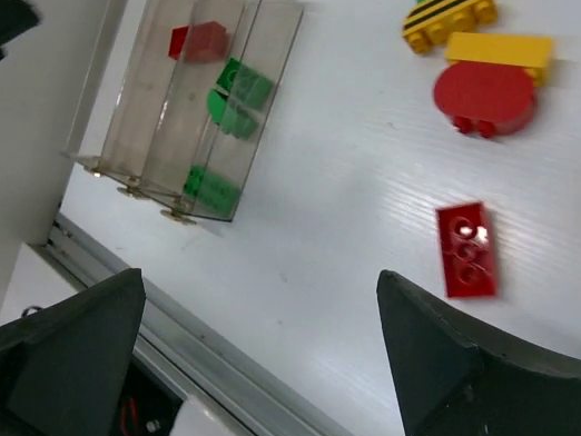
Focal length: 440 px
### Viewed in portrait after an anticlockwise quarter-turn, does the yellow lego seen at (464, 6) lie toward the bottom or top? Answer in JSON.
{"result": "top"}

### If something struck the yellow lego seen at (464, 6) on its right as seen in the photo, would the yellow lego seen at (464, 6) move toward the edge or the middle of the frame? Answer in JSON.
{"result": "the middle"}

